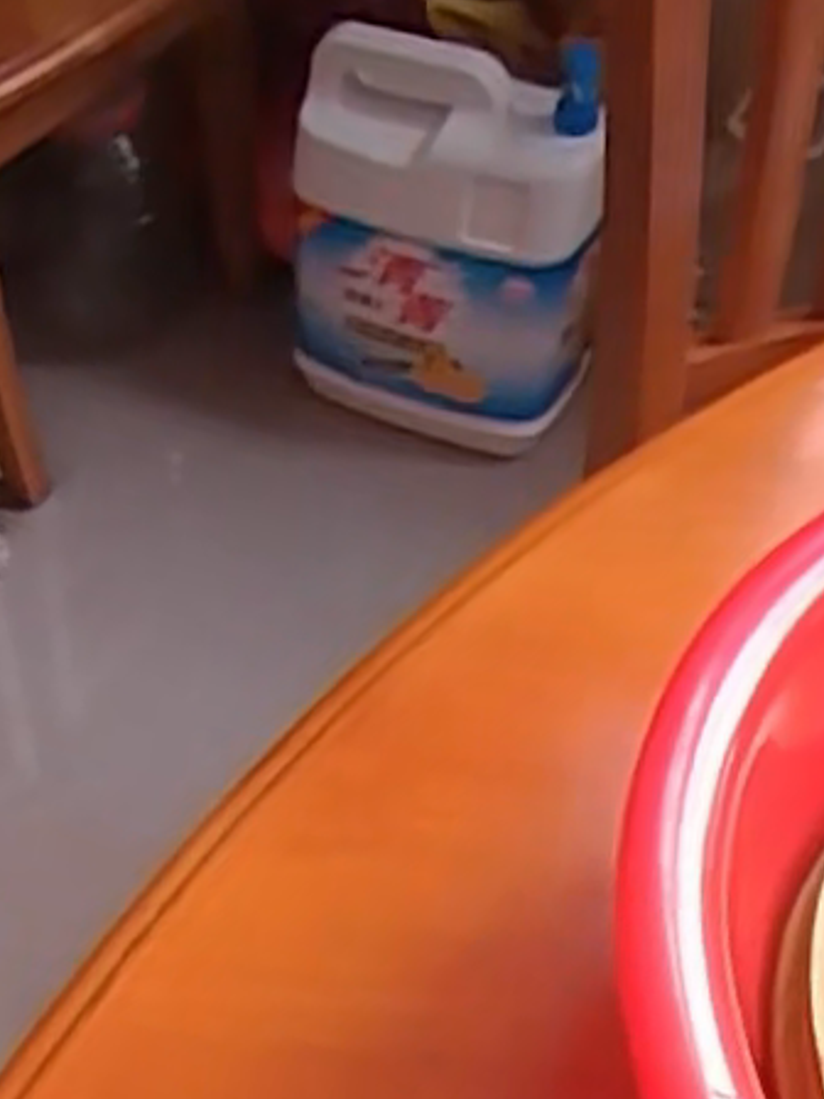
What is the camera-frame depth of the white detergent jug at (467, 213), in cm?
135.8
